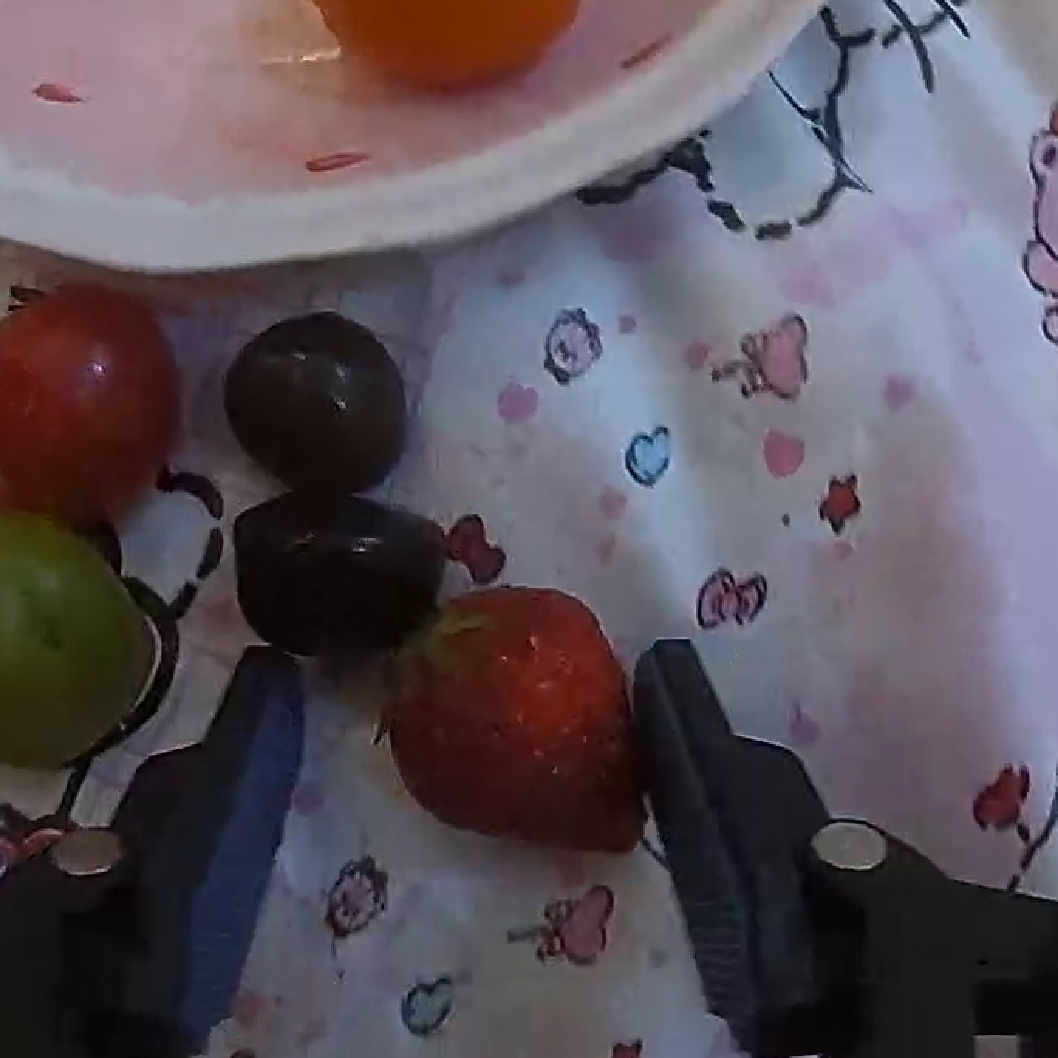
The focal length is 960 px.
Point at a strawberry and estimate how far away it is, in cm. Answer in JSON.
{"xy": [511, 737], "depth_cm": 10.2}
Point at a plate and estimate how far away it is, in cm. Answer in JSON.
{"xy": [99, 67], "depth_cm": 14.9}
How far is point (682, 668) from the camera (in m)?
0.106
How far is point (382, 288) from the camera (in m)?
0.132
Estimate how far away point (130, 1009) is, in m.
0.059
